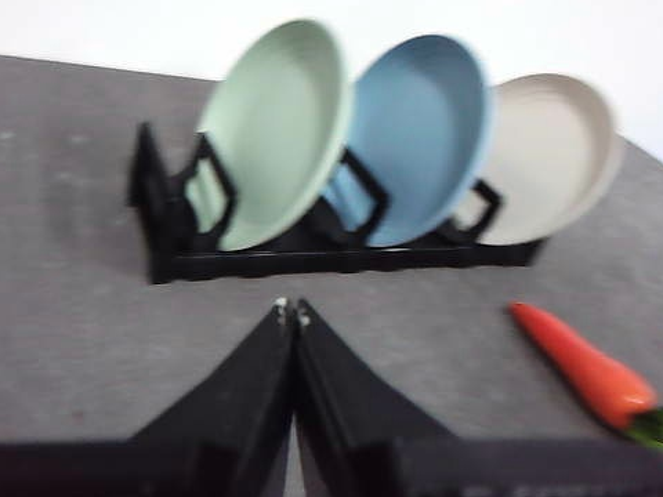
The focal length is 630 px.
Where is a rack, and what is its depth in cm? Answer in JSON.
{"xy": [316, 245], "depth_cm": 57.4}
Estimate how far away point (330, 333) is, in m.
0.11
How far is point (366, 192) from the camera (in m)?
0.57
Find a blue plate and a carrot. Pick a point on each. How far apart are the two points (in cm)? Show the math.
Blue plate: pixel (421, 123), depth ≈ 59.1 cm
Carrot: pixel (611, 390), depth ≈ 47.9 cm
Gap in the image plane ≈ 24.7 cm
Depth gap = 59.1 − 47.9 = 11.2 cm
Distance = √(gap in the image plane² + depth gap²) = √(24.7² + 11.2²) = 27.1 cm
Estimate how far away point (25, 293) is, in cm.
44.2
